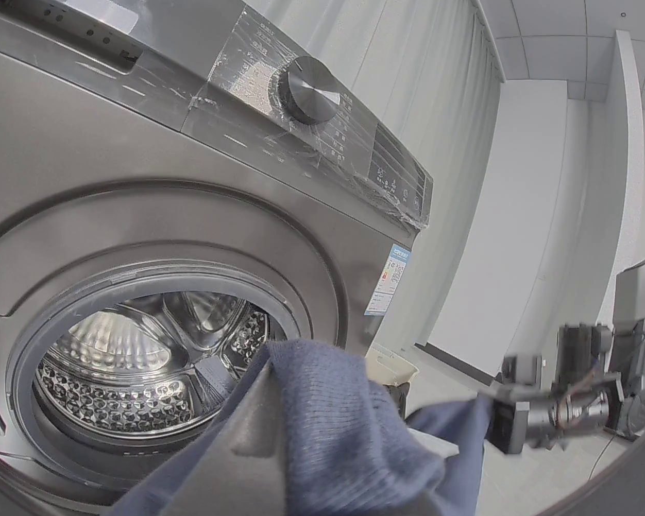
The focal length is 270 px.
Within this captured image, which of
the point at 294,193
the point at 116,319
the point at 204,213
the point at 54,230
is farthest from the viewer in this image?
the point at 116,319

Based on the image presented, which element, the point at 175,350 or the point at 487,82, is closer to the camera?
the point at 175,350

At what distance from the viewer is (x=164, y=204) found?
0.17 metres

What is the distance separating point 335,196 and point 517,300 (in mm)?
2379

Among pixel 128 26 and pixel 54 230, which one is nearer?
pixel 128 26

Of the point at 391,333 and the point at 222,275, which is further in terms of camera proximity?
the point at 391,333

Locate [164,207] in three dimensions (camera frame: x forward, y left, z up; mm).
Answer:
(174, 117, 35)

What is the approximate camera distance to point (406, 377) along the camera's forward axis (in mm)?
976

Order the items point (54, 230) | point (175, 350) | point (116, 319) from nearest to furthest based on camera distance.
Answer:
1. point (54, 230)
2. point (116, 319)
3. point (175, 350)

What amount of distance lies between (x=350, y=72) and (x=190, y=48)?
93.3 cm

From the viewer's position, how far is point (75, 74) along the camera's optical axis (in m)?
0.09

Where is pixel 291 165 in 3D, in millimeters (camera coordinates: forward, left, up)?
(220, 26, 80)

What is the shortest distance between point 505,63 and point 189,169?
3.26m

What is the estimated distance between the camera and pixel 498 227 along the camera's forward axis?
2134 mm

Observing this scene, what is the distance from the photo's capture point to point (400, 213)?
1.147 ft

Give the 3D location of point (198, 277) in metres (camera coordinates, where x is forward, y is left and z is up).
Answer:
(0.205, 0.100, -0.018)

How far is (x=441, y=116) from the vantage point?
1398 millimetres

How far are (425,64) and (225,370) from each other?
1.61 metres

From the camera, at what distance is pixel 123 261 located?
16.7cm

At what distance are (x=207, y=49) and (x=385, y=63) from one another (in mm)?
1132

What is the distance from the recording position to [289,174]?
0.22 metres

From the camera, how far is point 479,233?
7.275 feet

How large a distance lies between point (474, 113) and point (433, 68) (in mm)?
818
